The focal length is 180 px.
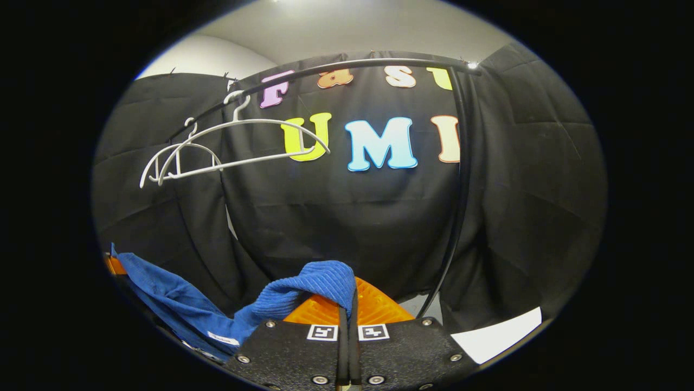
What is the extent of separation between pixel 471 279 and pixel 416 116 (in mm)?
1242

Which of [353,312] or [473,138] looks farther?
[473,138]

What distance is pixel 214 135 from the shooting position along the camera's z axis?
0.90m

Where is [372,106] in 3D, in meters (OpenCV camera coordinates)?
(0.135, -0.575, 0.818)

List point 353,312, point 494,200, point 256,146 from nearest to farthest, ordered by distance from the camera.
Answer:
point 353,312 < point 494,200 < point 256,146

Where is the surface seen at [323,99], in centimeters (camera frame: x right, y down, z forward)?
(-14.3, -67.7, 86.7)

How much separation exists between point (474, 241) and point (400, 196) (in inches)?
25.39

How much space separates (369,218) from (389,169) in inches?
12.19

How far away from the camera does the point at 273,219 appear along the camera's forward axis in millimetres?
1024

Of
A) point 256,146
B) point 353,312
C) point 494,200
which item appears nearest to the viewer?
point 353,312

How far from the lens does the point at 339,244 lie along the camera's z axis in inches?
38.56

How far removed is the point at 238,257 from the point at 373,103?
144.0 centimetres

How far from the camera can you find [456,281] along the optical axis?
97.9 centimetres

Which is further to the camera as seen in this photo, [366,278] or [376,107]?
[366,278]

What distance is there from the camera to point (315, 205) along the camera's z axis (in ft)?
3.20

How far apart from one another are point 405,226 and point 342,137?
645mm

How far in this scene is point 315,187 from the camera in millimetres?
960

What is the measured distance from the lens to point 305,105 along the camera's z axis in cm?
89.6

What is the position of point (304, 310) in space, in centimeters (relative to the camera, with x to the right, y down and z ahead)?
(-2.8, 7.9, 8.7)

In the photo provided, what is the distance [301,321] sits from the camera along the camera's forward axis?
0.07 metres

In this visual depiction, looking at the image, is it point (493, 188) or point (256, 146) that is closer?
point (493, 188)

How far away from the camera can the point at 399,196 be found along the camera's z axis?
2.911 feet

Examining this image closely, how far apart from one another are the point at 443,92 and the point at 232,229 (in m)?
1.76
